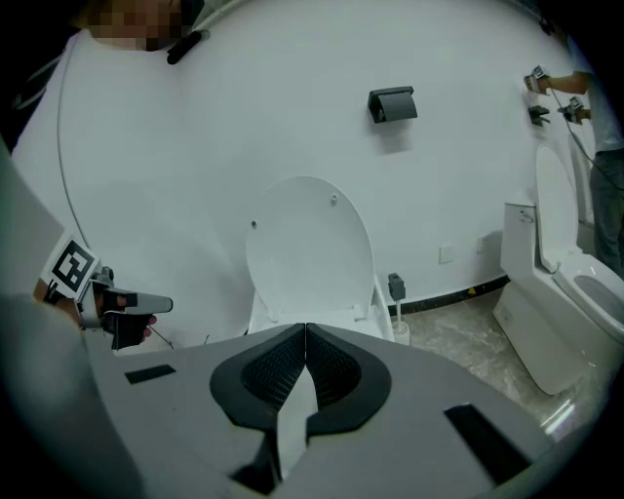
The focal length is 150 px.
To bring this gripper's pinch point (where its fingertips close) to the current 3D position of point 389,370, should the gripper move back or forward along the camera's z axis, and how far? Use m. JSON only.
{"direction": "back", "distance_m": 0.058}

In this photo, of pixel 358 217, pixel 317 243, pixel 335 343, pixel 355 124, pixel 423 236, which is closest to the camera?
pixel 335 343

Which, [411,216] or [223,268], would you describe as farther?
[223,268]

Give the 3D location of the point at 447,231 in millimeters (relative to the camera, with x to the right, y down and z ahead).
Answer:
(638, -84, 541)

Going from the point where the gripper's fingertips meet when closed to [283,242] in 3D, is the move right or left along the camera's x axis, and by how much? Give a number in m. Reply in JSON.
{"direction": "left", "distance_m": 0.069}

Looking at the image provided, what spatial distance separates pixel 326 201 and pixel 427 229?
536mm

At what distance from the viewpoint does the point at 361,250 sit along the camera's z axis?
34.2 cm

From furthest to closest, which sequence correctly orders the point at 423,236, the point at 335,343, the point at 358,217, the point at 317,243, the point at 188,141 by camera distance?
1. the point at 188,141
2. the point at 423,236
3. the point at 317,243
4. the point at 358,217
5. the point at 335,343

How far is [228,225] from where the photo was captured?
808 mm

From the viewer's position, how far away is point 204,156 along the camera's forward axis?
2.205ft

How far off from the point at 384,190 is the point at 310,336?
2.105ft

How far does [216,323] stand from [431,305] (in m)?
1.247

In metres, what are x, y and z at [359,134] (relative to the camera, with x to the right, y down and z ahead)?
(0.203, -0.477, 0.502)

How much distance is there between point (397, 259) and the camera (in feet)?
2.128

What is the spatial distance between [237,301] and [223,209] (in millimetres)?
596

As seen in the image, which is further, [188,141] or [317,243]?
[188,141]

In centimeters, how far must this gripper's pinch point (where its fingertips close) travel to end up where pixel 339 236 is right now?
28.0

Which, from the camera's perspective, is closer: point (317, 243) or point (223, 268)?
point (317, 243)

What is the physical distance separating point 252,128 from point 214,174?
33.7 centimetres

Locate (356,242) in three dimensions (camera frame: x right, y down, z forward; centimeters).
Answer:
(11.1, -1.8, 34.5)

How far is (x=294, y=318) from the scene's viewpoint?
1.355ft

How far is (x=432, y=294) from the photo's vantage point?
65.9cm

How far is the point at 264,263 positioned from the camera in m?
0.439

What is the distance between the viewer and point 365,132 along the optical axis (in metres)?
0.494

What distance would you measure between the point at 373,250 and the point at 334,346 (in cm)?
65.7

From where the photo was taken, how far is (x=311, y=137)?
0.549 metres

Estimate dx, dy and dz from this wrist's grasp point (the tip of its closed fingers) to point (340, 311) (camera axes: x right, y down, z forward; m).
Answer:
(0.091, 0.117, 0.276)
